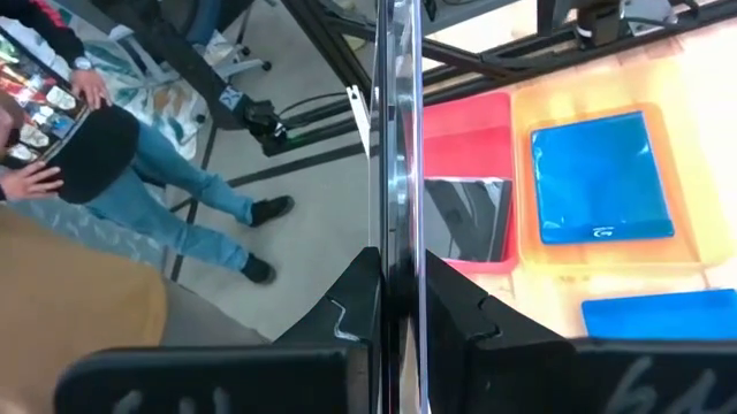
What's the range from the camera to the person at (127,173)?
130.3 centimetres
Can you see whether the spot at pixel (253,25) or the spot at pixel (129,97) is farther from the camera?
the spot at pixel (253,25)
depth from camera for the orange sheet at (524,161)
52.9 centimetres
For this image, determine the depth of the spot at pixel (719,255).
38.9 centimetres
